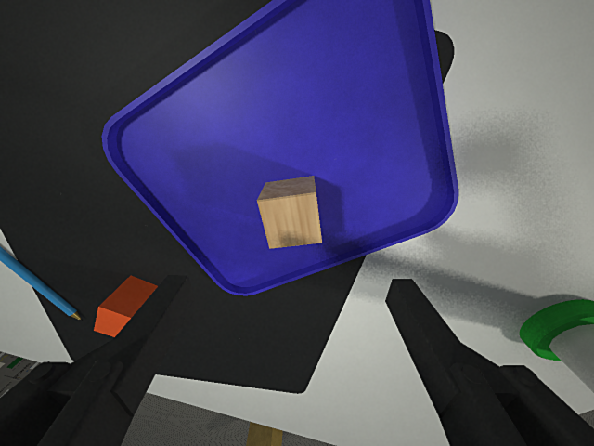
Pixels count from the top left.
how far do I still have to push forward to be even with the block at [290, 212]
Answer: About 69 mm
If the gripper moves 60 mm in the direction it points, is it still short of the cube at [122, 305], or not? (Y/N)
Answer: Y
Which direction, left or right, aligns the end effector with the pen?
Answer: Left
Distance of the pen from the lens?
Answer: About 253 mm
How far ahead of your fingertips is pixel [119, 309], counting only the way the gripper faces?
Answer: About 80 mm
What's the left-right separation from the fingertips to the block at [290, 212]?
Answer: Left 2 mm
